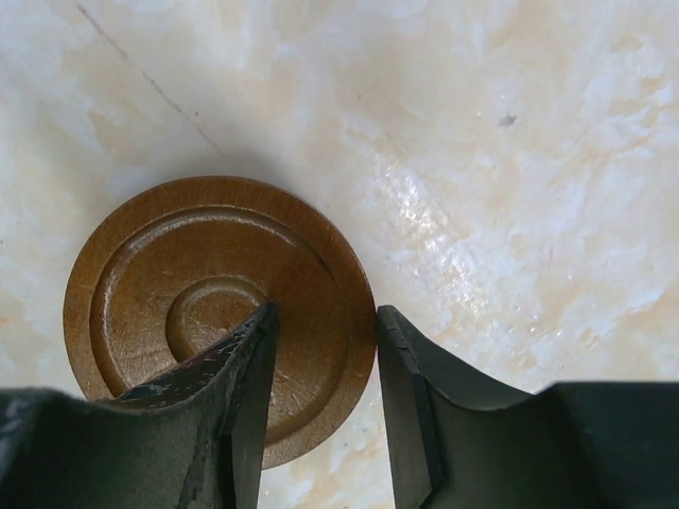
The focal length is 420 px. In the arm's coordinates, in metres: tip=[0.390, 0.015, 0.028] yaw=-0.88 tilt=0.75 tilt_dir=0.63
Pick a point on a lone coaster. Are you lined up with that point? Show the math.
Lone coaster: pixel (191, 276)
Spot straight below the gripper: (329, 314)
Offset right in the picture ≈ -0.048 m
Offset up in the picture ≈ 0.015 m
Picture right, in the arm's axes = (cos(yaw), sin(yaw)) = (cos(-0.88), sin(-0.88)) = (0.637, -0.771)
Picture up, in the arm's axes = (-sin(yaw), cos(yaw)) = (0.771, 0.637)
Move = offset right × picture right + offset up × picture up = -0.048 × (0.637, -0.771) + 0.015 × (0.771, 0.637) = (-0.019, 0.047) m
New position = tip + move = (0.390, 0.015) + (-0.019, 0.047) = (0.371, 0.062) m
Length of the move = √((-0.019)² + 0.047²) = 0.051 m
Lined up (within 0.02 m)? 0.051 ≥ 0.02, so no
